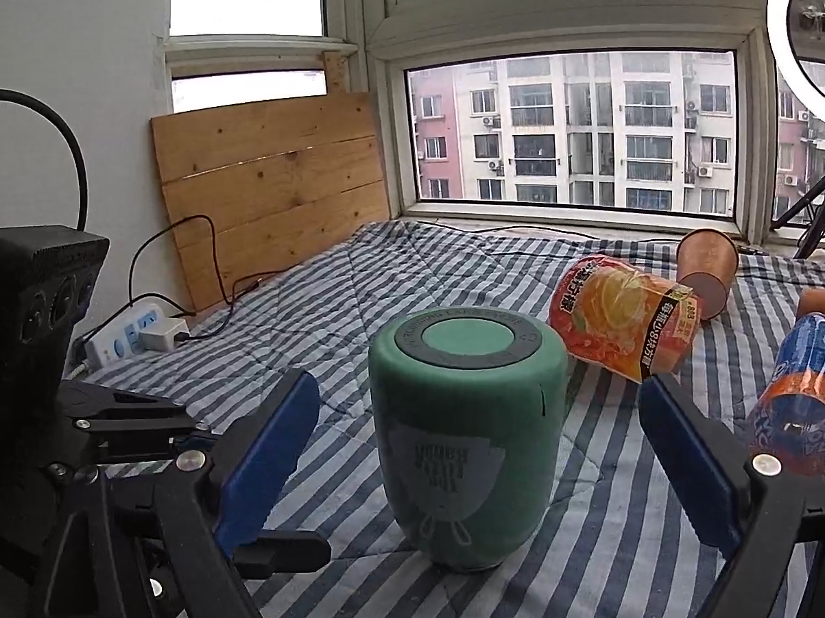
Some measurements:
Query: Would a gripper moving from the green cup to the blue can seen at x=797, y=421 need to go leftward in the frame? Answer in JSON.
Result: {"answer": "no"}
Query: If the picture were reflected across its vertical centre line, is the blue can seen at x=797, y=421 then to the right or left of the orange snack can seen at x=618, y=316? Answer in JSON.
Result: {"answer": "left"}
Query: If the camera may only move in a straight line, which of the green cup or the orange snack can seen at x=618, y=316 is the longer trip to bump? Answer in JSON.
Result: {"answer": "the orange snack can"}
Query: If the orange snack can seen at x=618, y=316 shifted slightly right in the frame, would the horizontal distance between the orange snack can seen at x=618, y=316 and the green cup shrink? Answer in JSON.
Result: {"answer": "no"}
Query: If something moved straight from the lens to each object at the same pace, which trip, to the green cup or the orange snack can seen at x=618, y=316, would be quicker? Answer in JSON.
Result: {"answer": "the green cup"}
